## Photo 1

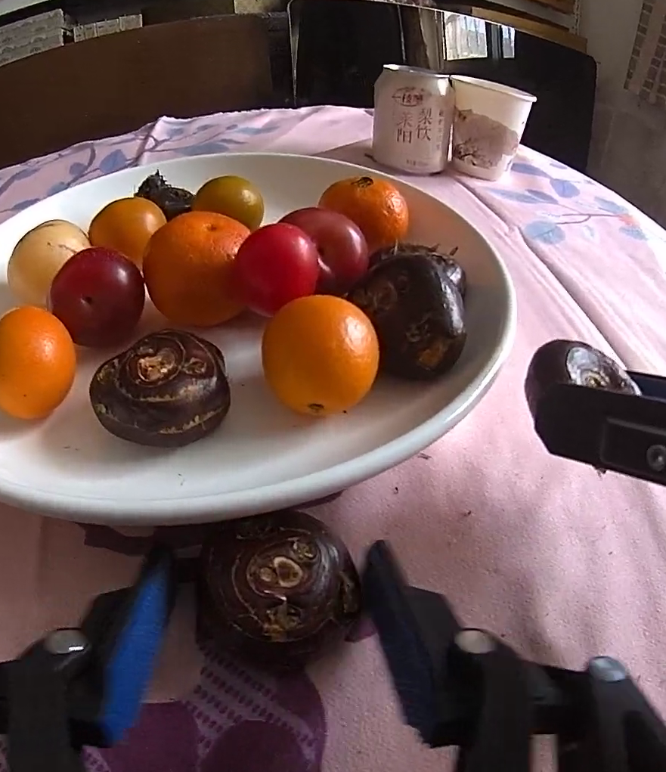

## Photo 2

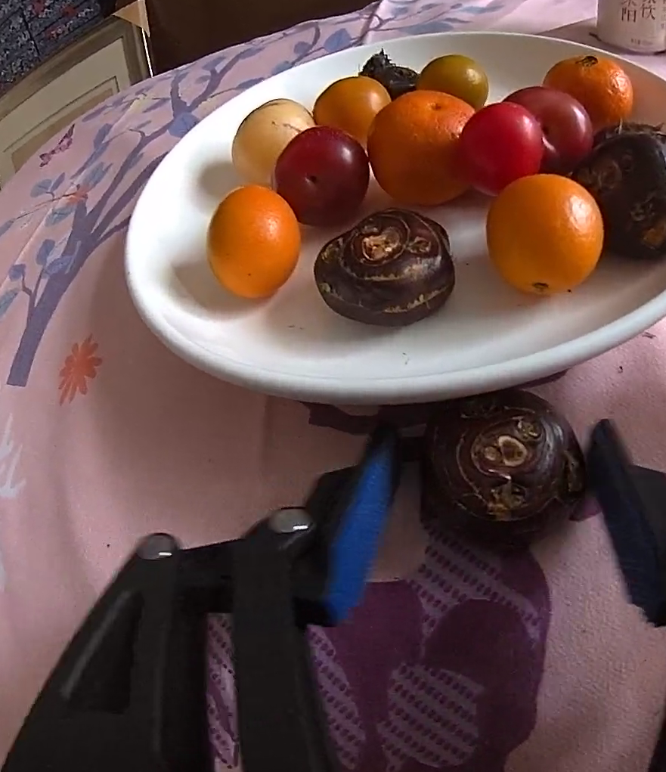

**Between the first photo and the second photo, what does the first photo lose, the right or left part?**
left

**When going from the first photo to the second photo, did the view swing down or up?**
down

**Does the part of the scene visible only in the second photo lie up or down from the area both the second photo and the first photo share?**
down

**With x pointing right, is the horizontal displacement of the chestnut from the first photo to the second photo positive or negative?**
positive

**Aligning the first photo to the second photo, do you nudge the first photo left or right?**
right

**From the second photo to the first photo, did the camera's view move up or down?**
up

